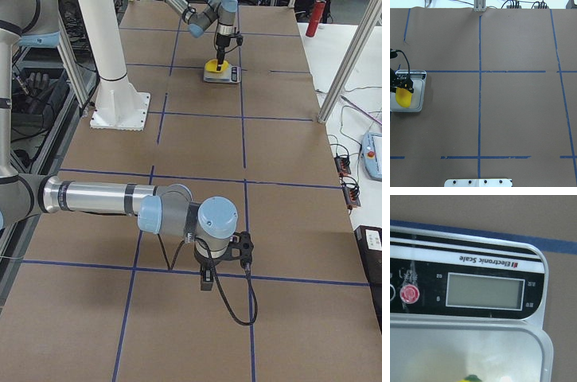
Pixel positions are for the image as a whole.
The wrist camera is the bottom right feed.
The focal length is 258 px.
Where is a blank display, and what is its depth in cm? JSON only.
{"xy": [486, 291], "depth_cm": 18.2}
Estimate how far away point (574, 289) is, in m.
0.214
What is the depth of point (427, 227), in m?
0.177
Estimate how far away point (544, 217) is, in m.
0.199
